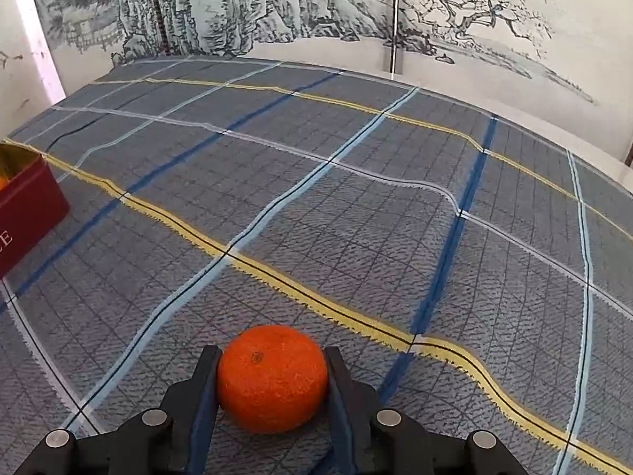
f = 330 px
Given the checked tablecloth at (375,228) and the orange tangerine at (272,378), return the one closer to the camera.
orange tangerine
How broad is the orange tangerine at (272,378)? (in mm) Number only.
36
